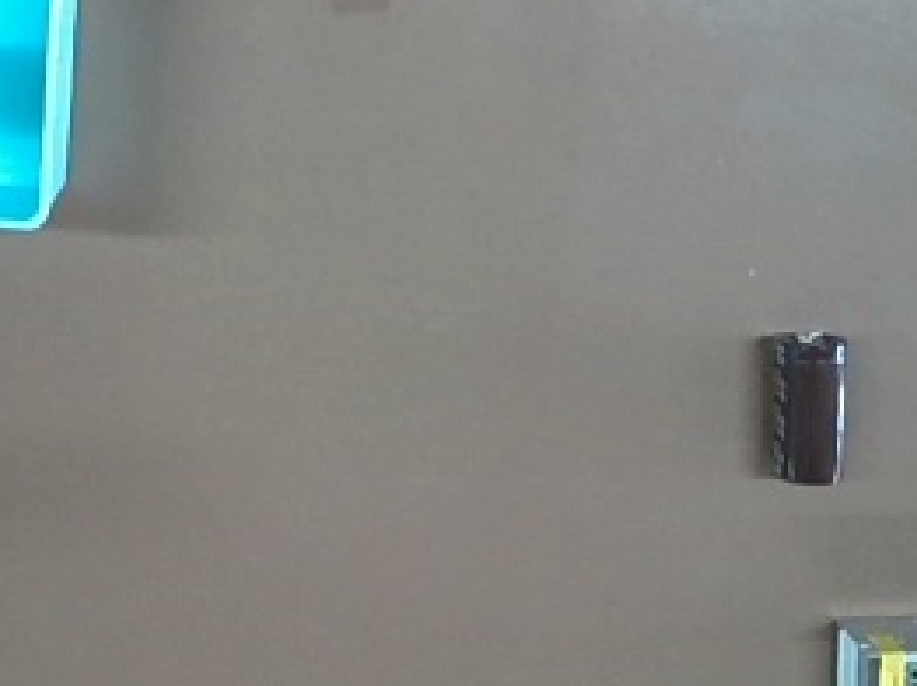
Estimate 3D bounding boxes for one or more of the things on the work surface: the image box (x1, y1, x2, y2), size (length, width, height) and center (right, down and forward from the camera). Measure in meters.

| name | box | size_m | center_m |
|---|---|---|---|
| black cylindrical capacitor | [766, 332, 847, 486] | [0.061, 0.025, 0.024] | [0.147, 0.027, 0.602] |

